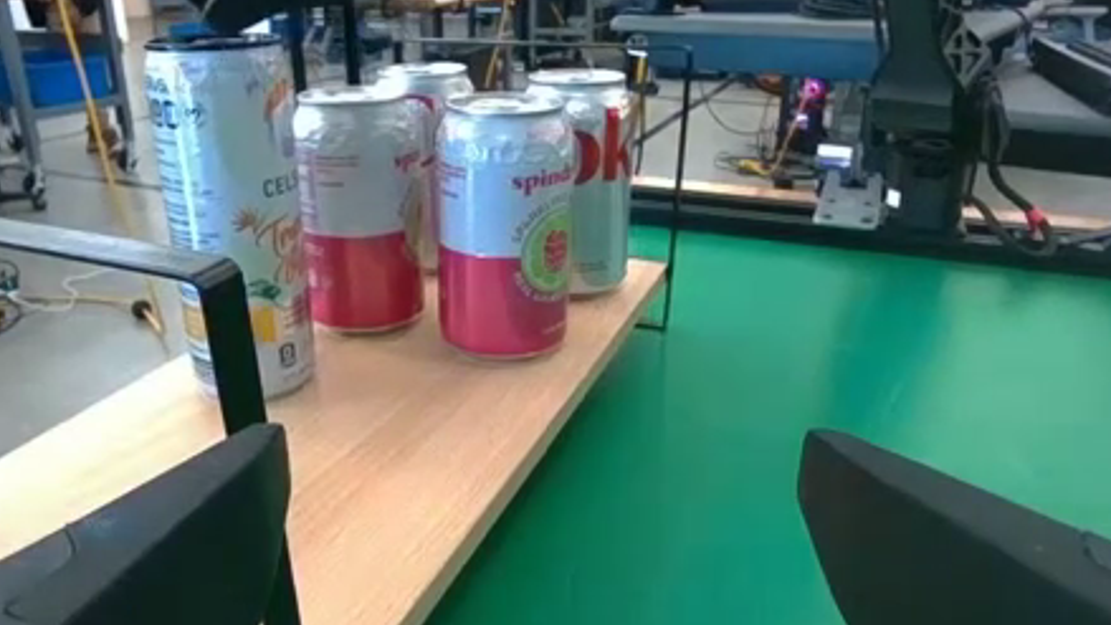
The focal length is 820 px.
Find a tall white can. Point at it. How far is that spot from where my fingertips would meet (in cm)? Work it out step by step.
Where the fingertips would meet: at (549, 461), depth: about 11.0 cm
Tall white can: at (226, 185), depth: about 32.3 cm
Ahead = object depth - fingertip depth = 32.3 - 11.0 = 21.3 cm
Right of the fingertips: about -10.7 cm
Down from the fingertips: about -7.1 cm
Straight-line distance = sqrt(ahead^2 + right^2 + down^2) = sqrt(21.3^2 + (-10.7)^2 + (-7.1)^2) = 24.9 cm
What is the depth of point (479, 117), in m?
0.359
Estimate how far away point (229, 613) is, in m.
0.085
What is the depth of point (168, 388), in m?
0.388
